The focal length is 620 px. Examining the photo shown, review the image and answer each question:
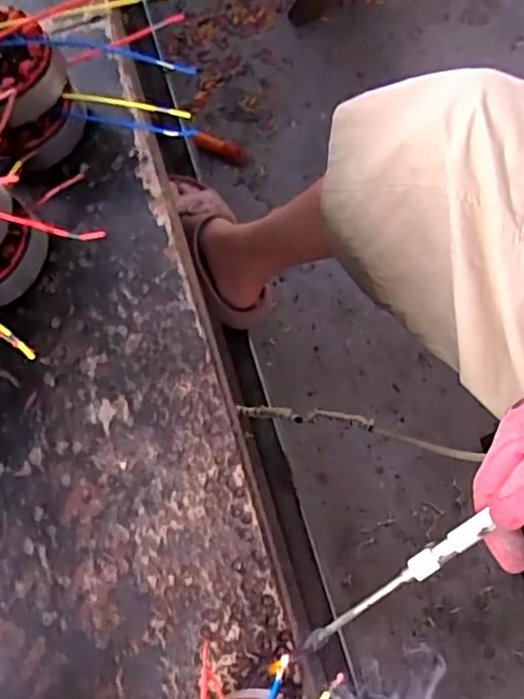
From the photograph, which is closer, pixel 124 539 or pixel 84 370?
pixel 124 539

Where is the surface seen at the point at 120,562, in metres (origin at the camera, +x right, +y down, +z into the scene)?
(-0.084, 0.133, 0.402)

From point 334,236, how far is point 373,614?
21.45 inches

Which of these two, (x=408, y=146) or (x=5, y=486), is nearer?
(x=5, y=486)

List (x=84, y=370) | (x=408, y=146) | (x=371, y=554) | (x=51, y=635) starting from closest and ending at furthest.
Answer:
(x=51, y=635)
(x=84, y=370)
(x=408, y=146)
(x=371, y=554)

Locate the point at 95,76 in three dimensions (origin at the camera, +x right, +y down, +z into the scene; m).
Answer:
(-0.127, -0.217, 0.527)

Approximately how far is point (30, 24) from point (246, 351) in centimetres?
47.6

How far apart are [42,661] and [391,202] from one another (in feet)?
1.526

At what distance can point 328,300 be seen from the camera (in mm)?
1004

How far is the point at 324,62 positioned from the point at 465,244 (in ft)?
2.501

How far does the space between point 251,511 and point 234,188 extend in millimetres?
802

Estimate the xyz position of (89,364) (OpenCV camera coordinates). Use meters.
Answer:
(-0.114, 0.011, 0.452)

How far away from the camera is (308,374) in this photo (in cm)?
97.7

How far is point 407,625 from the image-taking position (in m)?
0.852

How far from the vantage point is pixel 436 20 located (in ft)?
3.766

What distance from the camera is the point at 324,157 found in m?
1.076

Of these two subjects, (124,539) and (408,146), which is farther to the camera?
(408,146)

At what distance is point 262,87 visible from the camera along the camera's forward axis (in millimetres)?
1158

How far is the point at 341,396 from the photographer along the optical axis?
3.166 ft

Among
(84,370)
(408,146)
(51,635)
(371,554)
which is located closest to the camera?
(51,635)

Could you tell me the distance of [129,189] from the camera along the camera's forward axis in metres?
0.494

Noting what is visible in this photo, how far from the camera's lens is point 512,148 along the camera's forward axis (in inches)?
19.31

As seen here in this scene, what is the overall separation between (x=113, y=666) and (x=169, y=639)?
0.115 ft
